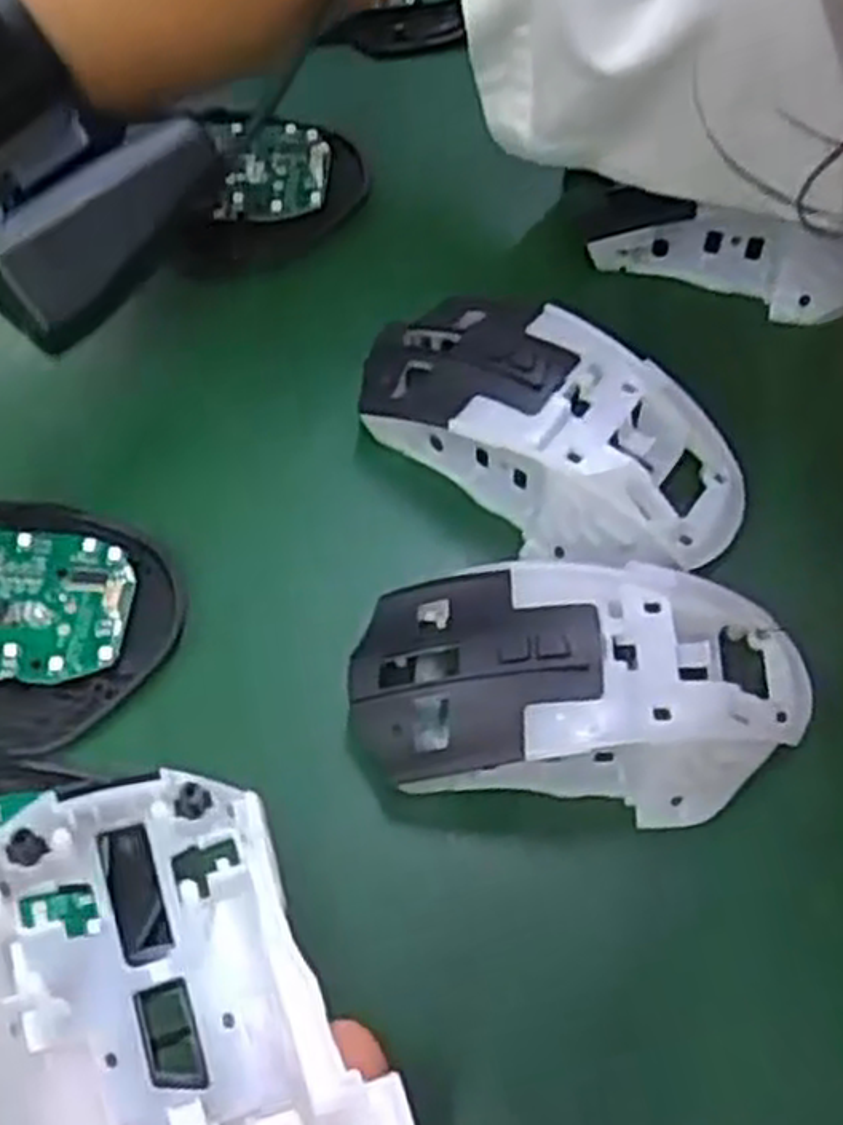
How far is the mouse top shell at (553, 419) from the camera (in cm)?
32.2
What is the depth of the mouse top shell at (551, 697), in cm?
28.4
